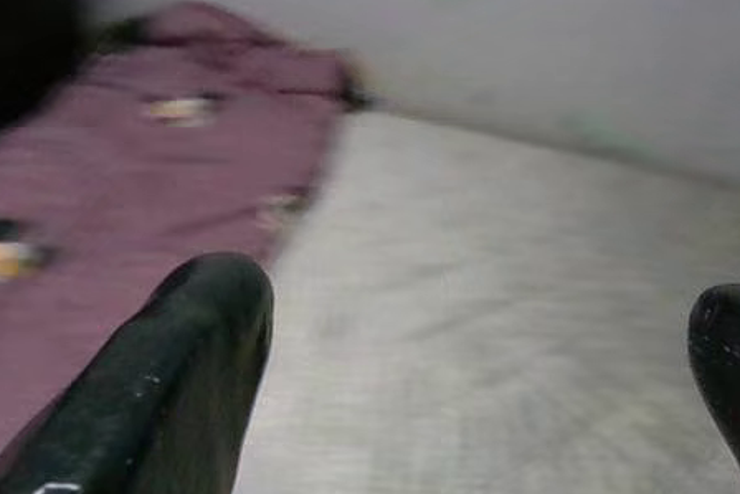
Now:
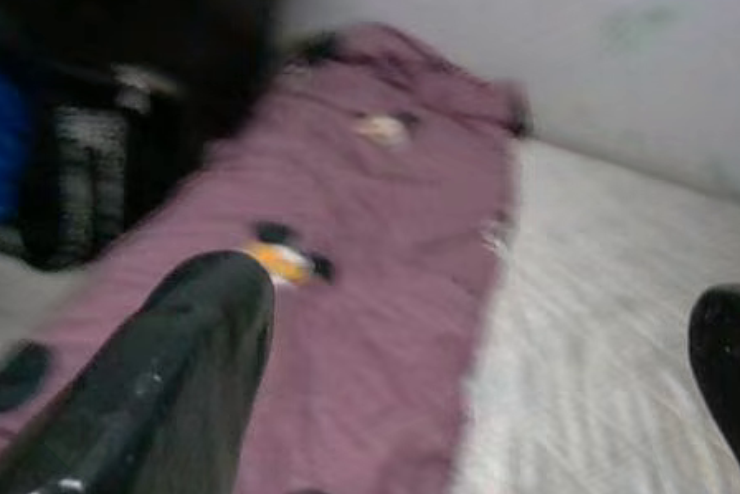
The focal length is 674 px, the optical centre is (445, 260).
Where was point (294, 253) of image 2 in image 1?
[17, 248]
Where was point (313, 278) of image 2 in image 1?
[28, 271]
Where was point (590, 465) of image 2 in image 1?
[316, 449]
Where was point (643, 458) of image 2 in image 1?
[386, 436]
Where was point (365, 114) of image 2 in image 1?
[166, 97]
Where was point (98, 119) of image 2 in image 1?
out of view
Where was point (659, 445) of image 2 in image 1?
[412, 419]
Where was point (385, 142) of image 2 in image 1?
[179, 124]
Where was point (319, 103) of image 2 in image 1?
[113, 89]
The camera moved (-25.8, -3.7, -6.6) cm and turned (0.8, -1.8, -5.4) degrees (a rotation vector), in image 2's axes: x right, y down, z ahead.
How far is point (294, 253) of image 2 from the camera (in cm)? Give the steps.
Match in image 1: (17, 248)
Lens distortion: small
With the camera's turn undone = (17, 248) rotated by (-0.8, 1.8, 5.4) degrees = (49, 219)
Shift in x = 49 - 294 = -245 px
Pixels from centre = 49 - 445 = -396 px
Depth = (focal length × move right - pixels from centre × move ahead) / shift = (674 × (-25.8) - (-396) × (-6.6)) / (-245) = (-17389.2 - 2613.6) / (-245) = -20002.8 / (-245) = 81.6 cm
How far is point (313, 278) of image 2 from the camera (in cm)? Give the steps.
Match in image 1: (28, 271)
Lens distortion: small
With the camera's turn undone = (28, 271) rotated by (-0.8, 1.8, 5.4) degrees = (57, 243)
Shift in x = 57 - 313 = -256 px
Pixels from centre = 57 - 445 = -388 px
Depth = (focal length × move right - pixels from centre × move ahead) / shift = (674 × (-25.8) - (-388) × (-6.6)) / (-256) = (-17389.2 - 2560.8) / (-256) = -19950 / (-256) = 77.9 cm
